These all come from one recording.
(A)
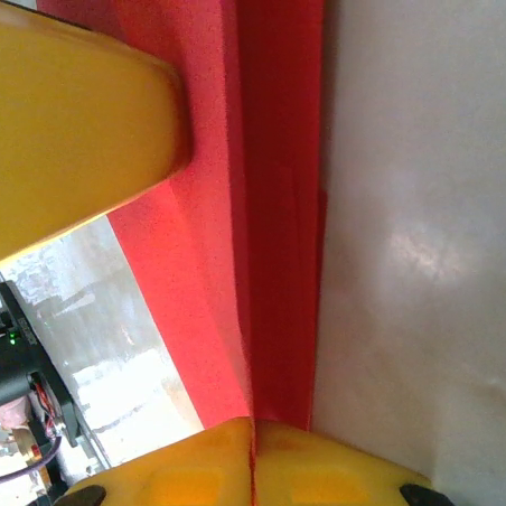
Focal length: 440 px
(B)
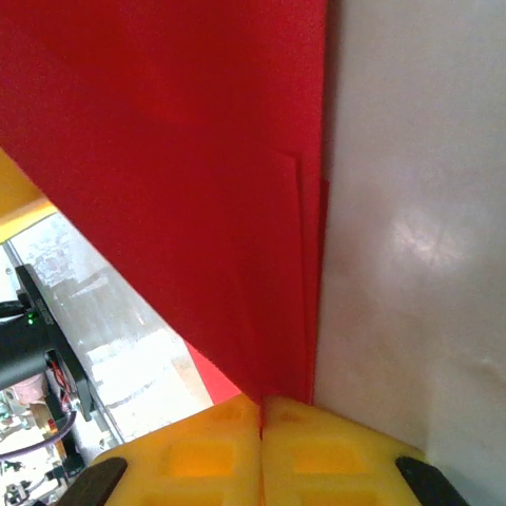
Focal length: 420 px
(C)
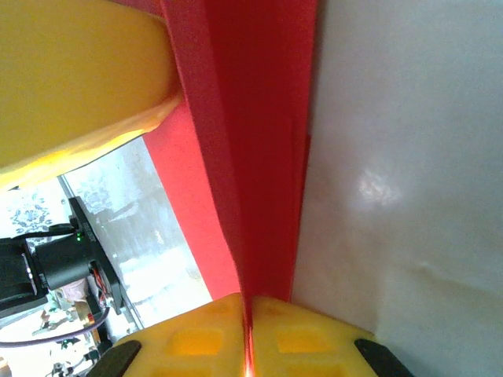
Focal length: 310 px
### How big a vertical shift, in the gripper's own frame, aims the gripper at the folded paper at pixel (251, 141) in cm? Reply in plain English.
In the end effector frame, the vertical misalignment between the approach axis and the folded paper at pixel (251, 141) is 5.3 cm up.

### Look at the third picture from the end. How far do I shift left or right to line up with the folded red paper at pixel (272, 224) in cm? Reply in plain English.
To be in line with the folded red paper at pixel (272, 224), the fingertips should slide 0.1 cm to the right.

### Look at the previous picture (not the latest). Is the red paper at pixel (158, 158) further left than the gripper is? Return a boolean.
True

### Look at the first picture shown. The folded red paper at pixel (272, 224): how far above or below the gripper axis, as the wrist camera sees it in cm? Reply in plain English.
The TCP, moving up or down in the tool frame to center on the folded red paper at pixel (272, 224), needs to go 5.0 cm up.

